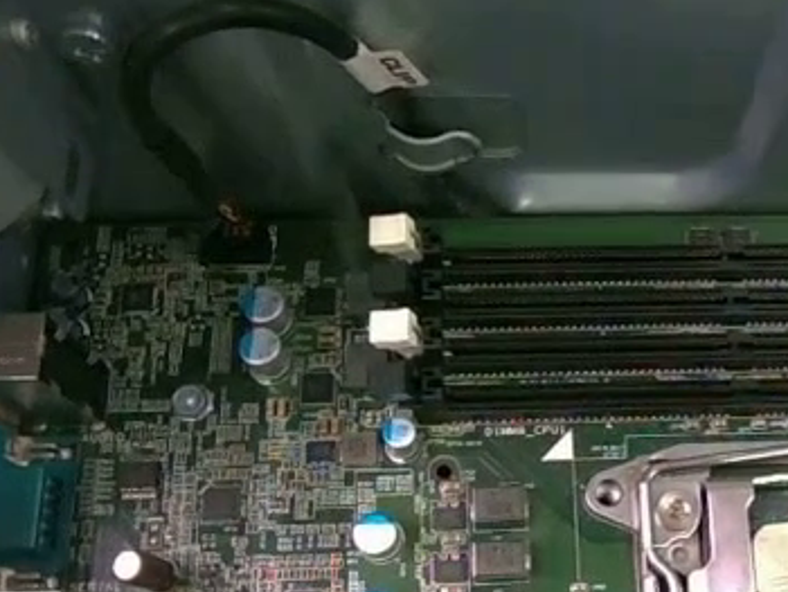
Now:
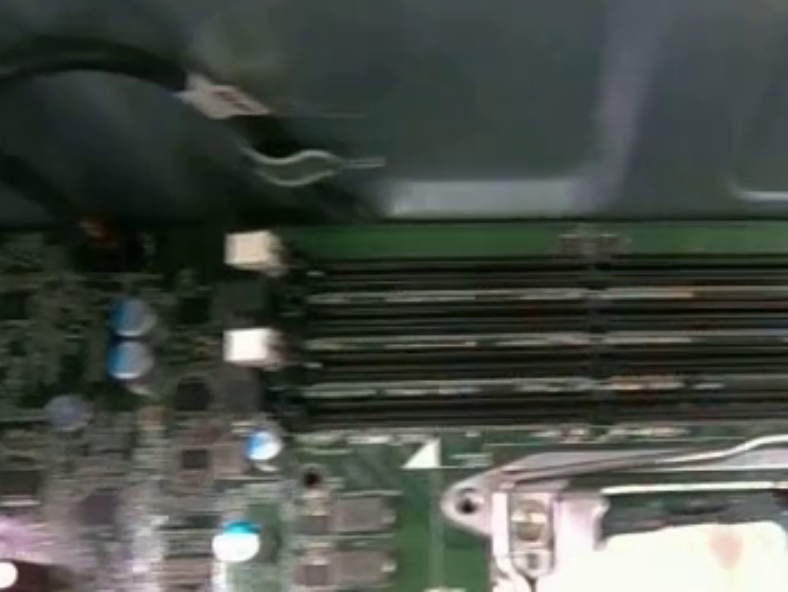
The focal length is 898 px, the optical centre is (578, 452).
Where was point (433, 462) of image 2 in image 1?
[569, 454]
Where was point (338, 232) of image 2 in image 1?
[465, 224]
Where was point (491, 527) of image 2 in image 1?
[639, 519]
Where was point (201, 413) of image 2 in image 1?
[328, 404]
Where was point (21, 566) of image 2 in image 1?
[145, 558]
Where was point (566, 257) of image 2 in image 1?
[698, 248]
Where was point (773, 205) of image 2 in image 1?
out of view
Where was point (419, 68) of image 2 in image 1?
[585, 37]
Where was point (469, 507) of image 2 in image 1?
[607, 500]
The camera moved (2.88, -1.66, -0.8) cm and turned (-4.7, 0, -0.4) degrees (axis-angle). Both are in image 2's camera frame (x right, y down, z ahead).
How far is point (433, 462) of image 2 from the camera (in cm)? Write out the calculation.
In image 1: (569, 454)
Lens distortion: small
Without the rotation = (569, 454) rotated by (4.7, 0, 0.4) degrees = (569, 380)
Disparity in x = 569 - 433 = 136 px
Pixels from centre = 569 - 578 = -9 px
Depth = (focal length * move right - pixels from centre * move ahead) / disparity = (898 * 2.88 - (-9) * (-0.8)) / 136 = (2586.24 - 7.2) / 136 = 2579.04 / 136 = 19.0 cm
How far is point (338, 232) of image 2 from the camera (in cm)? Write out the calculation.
In image 1: (465, 224)
Lens distortion: small
Without the rotation = (465, 224) rotated by (4.7, 0, 0.4) degrees = (464, 143)
Disparity in x = 464 - 338 = 126 px
Pixels from centre = 464 - 578 = -114 px
Depth = (focal length * move right - pixels from centre * move ahead) / disparity = (898 * 2.88 - (-114) * (-0.8)) / 126 = (2586.24 - 91.2) / 126 = 2495.04 / 126 = 19.8 cm
